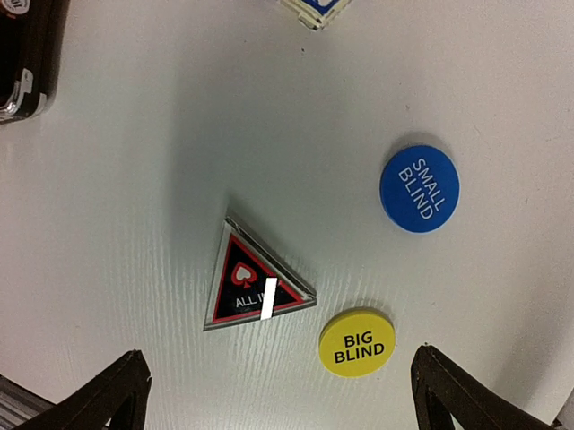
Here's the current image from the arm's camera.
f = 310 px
The side of the gripper that the yellow button at (357, 339) is on is the right.
The lateral move that lines the hand up with the blue button at (419, 179) is 8.0 cm to the right.
The lateral offset of the triangular marker from the gripper fingertips is 1.7 cm to the left.
Looking through the wrist camera, the vertical separation between the gripper's forward line and the blue button at (419, 179) is 3.5 cm up.
